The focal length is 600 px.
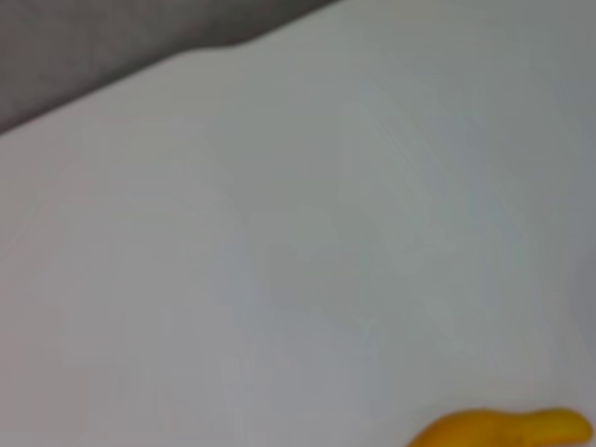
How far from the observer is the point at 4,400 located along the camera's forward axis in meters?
0.344

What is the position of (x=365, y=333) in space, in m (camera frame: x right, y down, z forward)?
(0.034, 0.056, 0.307)

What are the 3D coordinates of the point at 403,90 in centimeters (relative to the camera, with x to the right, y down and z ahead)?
(6.9, -8.8, 39.8)

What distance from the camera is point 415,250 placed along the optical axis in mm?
327

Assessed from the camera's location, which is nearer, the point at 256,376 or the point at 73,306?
the point at 256,376

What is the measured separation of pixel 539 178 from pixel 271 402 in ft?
0.613

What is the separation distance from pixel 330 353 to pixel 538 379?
97mm

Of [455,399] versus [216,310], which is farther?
[216,310]

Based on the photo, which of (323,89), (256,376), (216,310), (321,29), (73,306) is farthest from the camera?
(321,29)

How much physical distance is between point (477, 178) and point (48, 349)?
269 millimetres

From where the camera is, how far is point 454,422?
0.872 feet

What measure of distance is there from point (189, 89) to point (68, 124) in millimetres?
105

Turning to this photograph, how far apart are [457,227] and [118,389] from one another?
0.203m

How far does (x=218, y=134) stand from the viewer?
424 millimetres

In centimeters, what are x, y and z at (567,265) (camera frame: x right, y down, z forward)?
(13.3, 2.1, 30.0)

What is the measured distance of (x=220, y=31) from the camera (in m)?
0.500

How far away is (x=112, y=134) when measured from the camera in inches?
18.03

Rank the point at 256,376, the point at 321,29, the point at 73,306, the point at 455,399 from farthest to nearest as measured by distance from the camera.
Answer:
the point at 321,29 → the point at 73,306 → the point at 256,376 → the point at 455,399

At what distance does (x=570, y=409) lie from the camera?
0.863 ft

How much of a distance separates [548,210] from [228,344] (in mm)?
183

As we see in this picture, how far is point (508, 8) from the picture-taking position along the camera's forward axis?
0.416 meters

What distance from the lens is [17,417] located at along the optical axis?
0.333m
